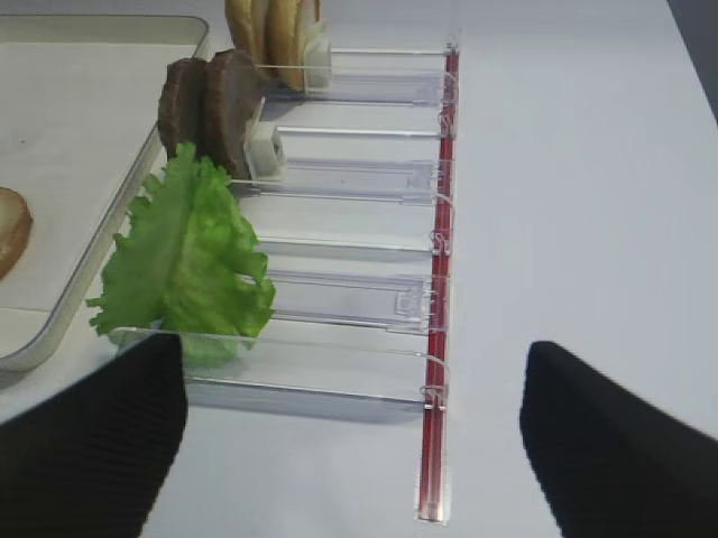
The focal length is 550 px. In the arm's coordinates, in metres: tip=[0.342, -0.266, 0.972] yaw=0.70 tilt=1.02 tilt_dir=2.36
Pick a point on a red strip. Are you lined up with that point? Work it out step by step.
Red strip: pixel (434, 417)
Spot straight below the gripper: (410, 522)
Gap right in the image ≈ 0.016 m
Gap up in the image ≈ 0.050 m
Image right, in the arm's axes = (cos(yaw), sin(yaw)) = (cos(0.70), sin(0.70)) = (0.765, 0.644)
Image up, in the arm's axes = (-sin(yaw), cos(yaw)) = (-0.644, 0.765)
Move = gap right × image right + gap up × image up = 0.016 × (0.765, 0.644) + 0.050 × (-0.644, 0.765) = (-0.020, 0.049) m
Goal = tip + move = (0.342, -0.266) + (-0.020, 0.049) = (0.322, -0.217) m
Length of the move = √((-0.020)² + 0.049²) = 0.053 m
Lined up (within 0.02 m)? 0.053 ≥ 0.02, so no
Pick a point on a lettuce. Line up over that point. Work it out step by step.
Lettuce: pixel (187, 271)
Spot straight below the gripper: (410, 522)
Gap right in the image ≈ -0.109 m
Gap up in the image ≈ 0.114 m
Image right, in the arm's axes = (cos(yaw), sin(yaw)) = (cos(0.70), sin(0.70)) = (0.765, 0.644)
Image up, in the arm's axes = (-sin(yaw), cos(yaw)) = (-0.644, 0.765)
Move = gap right × image right + gap up × image up = -0.109 × (0.765, 0.644) + 0.114 × (-0.644, 0.765) = (-0.157, 0.017) m
Goal = tip + move = (0.342, -0.266) + (-0.157, 0.017) = (0.185, -0.249) m
Length of the move = √((-0.157)² + 0.017²) = 0.158 m
Lined up already (within 0.02 m)? 0.158 ≥ 0.02, so no
